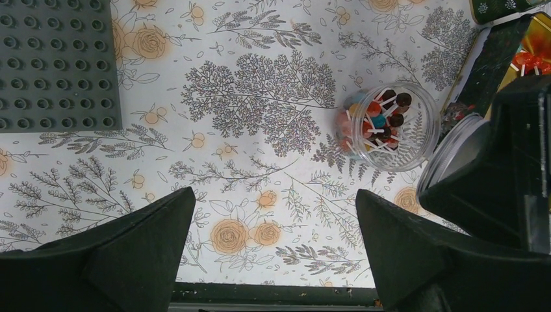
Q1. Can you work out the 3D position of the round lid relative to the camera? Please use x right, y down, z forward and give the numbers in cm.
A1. (13.4, -1.0, 20.0)

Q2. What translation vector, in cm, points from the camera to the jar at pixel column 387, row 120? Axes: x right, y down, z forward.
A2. (11.4, -4.0, 28.7)

